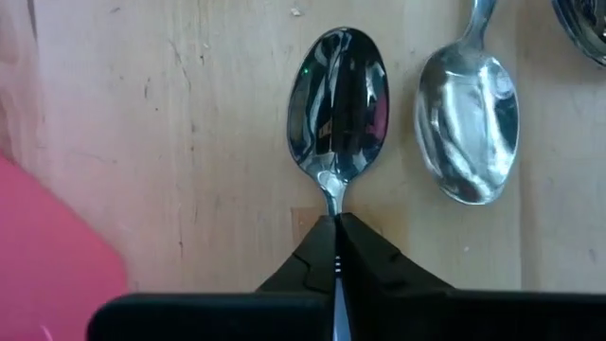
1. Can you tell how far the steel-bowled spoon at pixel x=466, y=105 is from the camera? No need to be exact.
3 in
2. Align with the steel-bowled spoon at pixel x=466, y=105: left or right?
right
